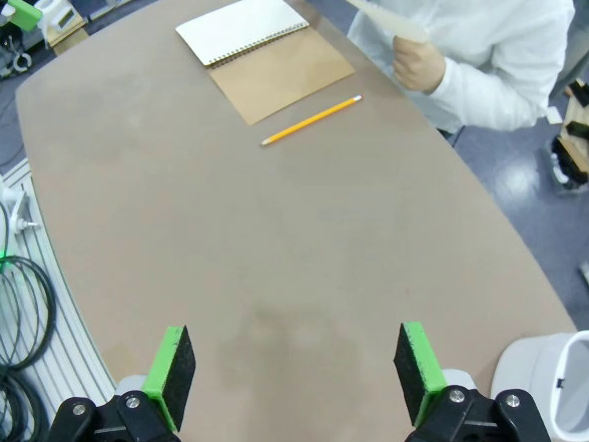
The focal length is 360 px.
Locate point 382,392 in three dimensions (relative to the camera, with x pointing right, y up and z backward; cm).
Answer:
(11.0, -21.5, -41.4)

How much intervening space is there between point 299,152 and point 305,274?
0.574 ft

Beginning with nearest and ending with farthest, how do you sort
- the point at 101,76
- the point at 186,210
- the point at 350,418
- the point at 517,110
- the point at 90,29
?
the point at 350,418, the point at 186,210, the point at 517,110, the point at 101,76, the point at 90,29

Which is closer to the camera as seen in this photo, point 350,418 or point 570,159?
point 350,418

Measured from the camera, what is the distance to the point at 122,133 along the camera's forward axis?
0.519 meters

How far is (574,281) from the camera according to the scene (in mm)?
1403

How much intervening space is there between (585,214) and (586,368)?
1.670 m

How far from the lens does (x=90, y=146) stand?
0.511 metres

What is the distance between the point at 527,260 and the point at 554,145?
149.1 cm

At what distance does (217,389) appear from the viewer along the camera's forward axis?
0.408 m

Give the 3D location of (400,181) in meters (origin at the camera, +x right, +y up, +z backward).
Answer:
(0.152, 0.057, -0.509)

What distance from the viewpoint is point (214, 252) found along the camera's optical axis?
0.465m

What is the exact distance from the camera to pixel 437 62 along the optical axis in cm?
48.8

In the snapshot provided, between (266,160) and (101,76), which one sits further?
(101,76)

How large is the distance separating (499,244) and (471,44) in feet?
1.075

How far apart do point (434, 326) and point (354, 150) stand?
0.272m

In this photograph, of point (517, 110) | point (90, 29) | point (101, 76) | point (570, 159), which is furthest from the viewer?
point (90, 29)

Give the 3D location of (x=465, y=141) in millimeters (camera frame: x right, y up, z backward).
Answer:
(825, 387, -1605)

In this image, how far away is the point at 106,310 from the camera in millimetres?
432

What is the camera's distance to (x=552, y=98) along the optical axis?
175.3 cm

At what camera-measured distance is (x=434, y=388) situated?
3.58 inches

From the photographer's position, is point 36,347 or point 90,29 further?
point 90,29

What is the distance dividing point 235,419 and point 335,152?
0.385 meters
